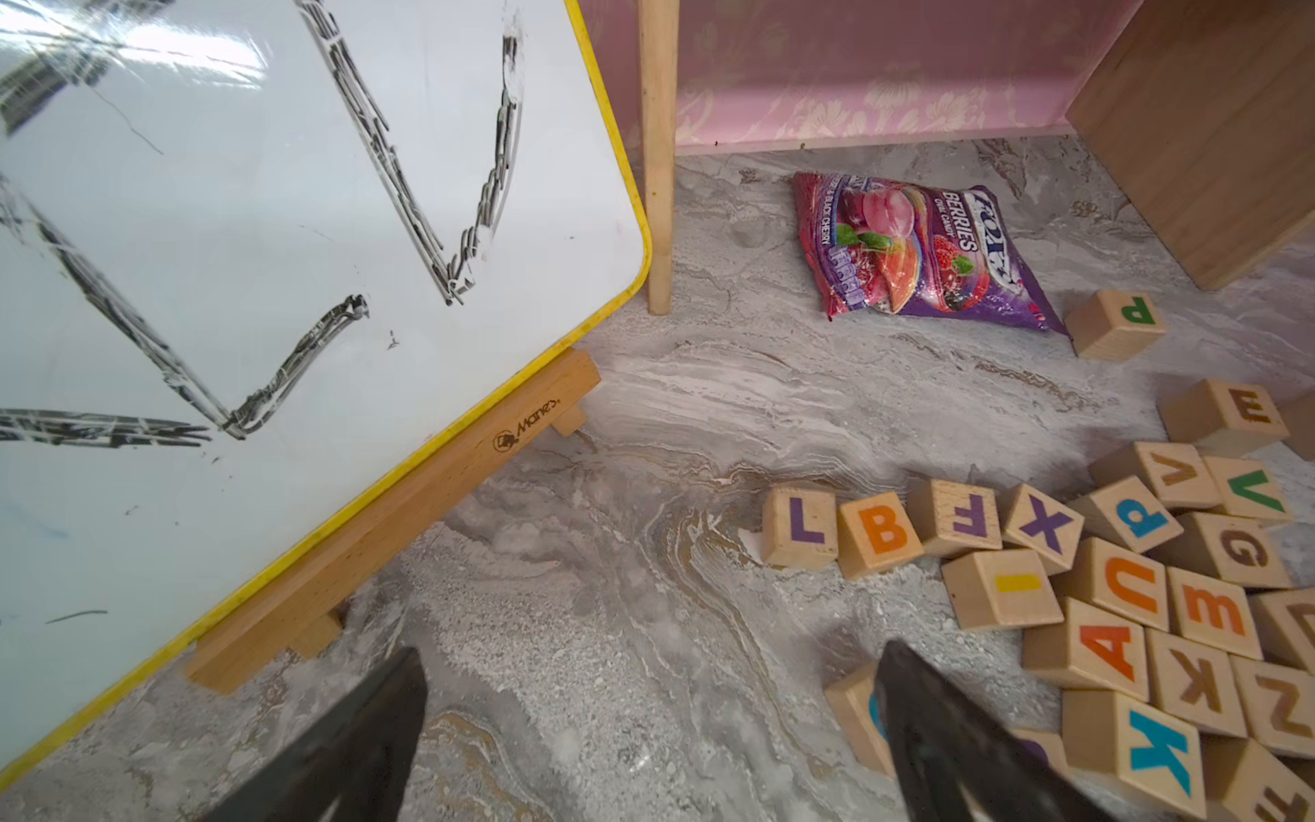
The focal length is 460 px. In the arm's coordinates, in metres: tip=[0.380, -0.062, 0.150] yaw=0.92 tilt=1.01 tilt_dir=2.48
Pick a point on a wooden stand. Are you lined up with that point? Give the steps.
Wooden stand: pixel (285, 618)
Going straight down, the gripper lands at: (650, 684)
Error right in the image ≈ -0.142 m
Error up in the image ≈ 0.020 m
Image right, in the arm's axes = (cos(yaw), sin(yaw)) = (cos(0.92), sin(0.92)) = (0.606, 0.796)
Image up, in the arm's axes = (-sin(yaw), cos(yaw)) = (-0.796, 0.606)
Move = error right * image right + error up * image up = -0.142 * (0.606, 0.796) + 0.020 * (-0.796, 0.606) = (-0.102, -0.101) m
New position = tip + move = (0.380, -0.062) + (-0.102, -0.101) = (0.278, -0.163) m
Length of the move = sqrt((-0.102)^2 + (-0.101)^2) = 0.144 m
Lined up (within 0.02 m)? 0.144 >= 0.02, so no
